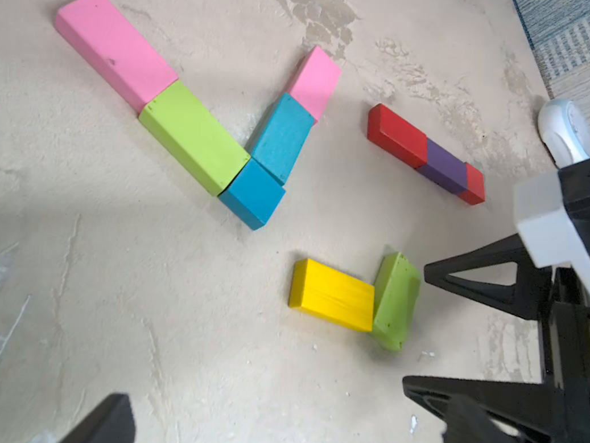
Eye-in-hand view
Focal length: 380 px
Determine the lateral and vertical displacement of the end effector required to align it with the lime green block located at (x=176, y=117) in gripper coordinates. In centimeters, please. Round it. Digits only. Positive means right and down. (-6, -3)
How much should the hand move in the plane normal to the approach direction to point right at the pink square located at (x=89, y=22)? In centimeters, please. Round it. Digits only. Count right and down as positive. (-11, -8)
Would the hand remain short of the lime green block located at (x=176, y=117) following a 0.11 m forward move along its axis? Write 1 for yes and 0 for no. 1
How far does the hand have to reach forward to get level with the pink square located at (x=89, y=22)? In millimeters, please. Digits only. 156
